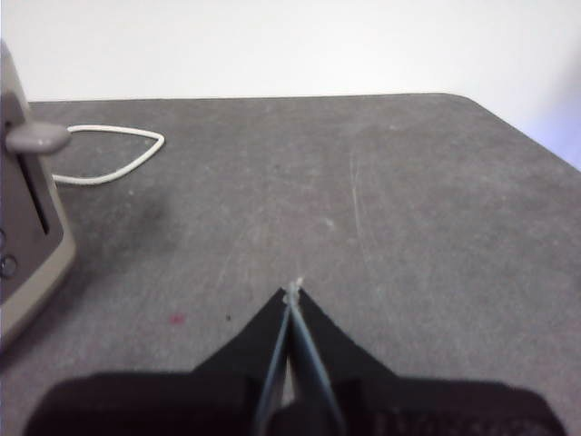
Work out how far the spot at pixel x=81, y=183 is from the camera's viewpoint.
Estimated at 45.2 cm.
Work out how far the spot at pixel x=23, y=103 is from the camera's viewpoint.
Estimated at 25.3 cm.
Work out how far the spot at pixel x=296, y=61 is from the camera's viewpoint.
Estimated at 71.9 cm.
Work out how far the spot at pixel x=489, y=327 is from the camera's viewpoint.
Estimated at 29.5 cm.
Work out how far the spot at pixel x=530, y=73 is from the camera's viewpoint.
Estimated at 76.6 cm.
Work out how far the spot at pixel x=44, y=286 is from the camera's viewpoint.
Estimated at 28.0 cm.
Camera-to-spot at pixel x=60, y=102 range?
The depth is 69.4 cm.
